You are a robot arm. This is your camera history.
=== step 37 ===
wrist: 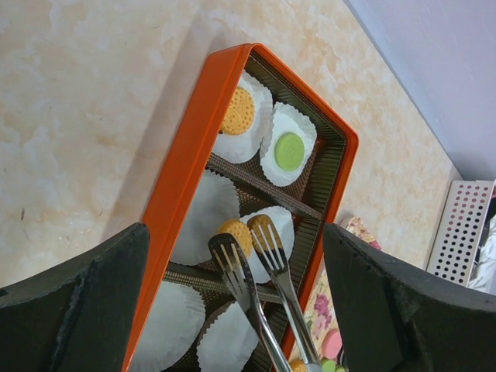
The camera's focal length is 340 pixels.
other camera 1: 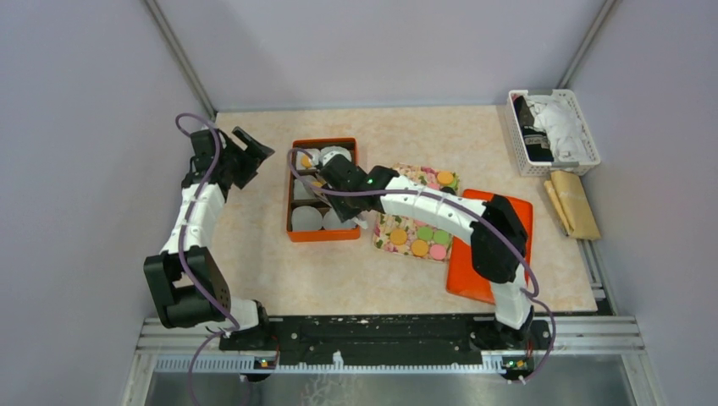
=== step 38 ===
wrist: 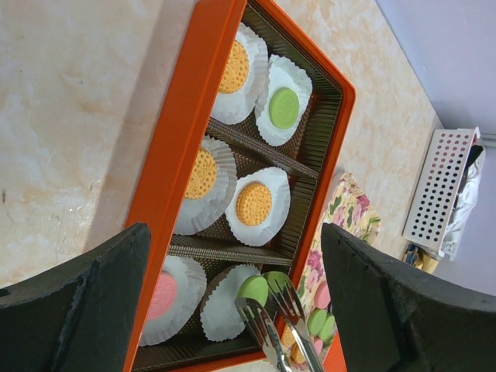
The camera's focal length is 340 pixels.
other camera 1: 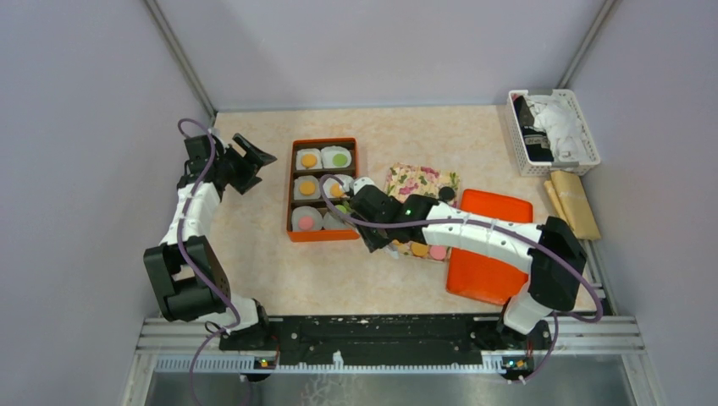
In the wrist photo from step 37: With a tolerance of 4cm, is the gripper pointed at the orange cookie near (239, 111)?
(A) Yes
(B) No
(B) No
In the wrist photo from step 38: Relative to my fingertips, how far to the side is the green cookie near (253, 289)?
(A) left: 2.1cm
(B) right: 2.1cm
(B) right: 2.1cm
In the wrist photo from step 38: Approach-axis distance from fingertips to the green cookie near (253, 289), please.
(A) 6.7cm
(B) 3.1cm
(A) 6.7cm
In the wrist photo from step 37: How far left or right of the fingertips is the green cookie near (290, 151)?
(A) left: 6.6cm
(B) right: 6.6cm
(B) right: 6.6cm
